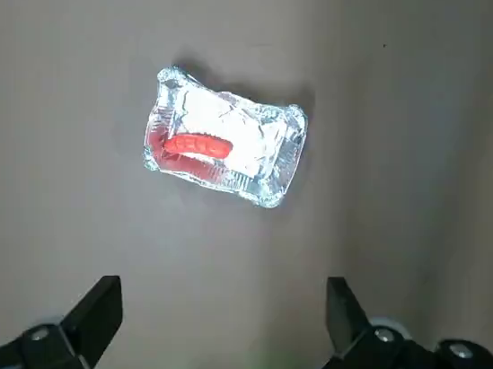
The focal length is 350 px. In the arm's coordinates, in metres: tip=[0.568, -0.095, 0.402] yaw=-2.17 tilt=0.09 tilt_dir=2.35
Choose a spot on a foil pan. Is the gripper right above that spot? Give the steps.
Foil pan: at (226, 142)
Spot straight below the gripper: (248, 147)
Offset right in the image ≈ -0.033 m
Offset up in the image ≈ 0.008 m
Image right, in the arm's axes = (cos(yaw), sin(yaw)) = (cos(-2.17), sin(-2.17)) = (-0.564, -0.826)
Image up, in the arm's axes = (-sin(yaw), cos(yaw)) = (0.826, -0.564)
Move = offset right × image right + offset up × image up = -0.033 × (-0.564, -0.826) + 0.008 × (0.826, -0.564) = (0.025, 0.023) m
Target = tip + move = (0.568, -0.095) + (0.025, 0.023) = (0.593, -0.072) m
Distance to move = √(0.025² + 0.023²) = 0.034 m
Lined up (within 0.02 m)? 0.034 ≥ 0.02, so no
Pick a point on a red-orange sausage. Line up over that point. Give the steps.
Red-orange sausage: at (208, 145)
Spot straight below the gripper: (248, 147)
Offset right in the image ≈ -0.060 m
Offset up in the image ≈ 0.003 m
Image right, in the arm's axes = (cos(yaw), sin(yaw)) = (cos(-2.17), sin(-2.17)) = (-0.564, -0.826)
Image up, in the arm's axes = (-sin(yaw), cos(yaw)) = (0.826, -0.564)
Move = offset right × image right + offset up × image up = -0.060 × (-0.564, -0.826) + 0.003 × (0.826, -0.564) = (0.036, 0.048) m
Target = tip + move = (0.568, -0.095) + (0.036, 0.048) = (0.604, -0.047) m
Distance to move = √(0.036² + 0.048²) = 0.060 m
Lined up to begin with (within 0.02 m)? 0.060 ≥ 0.02, so no
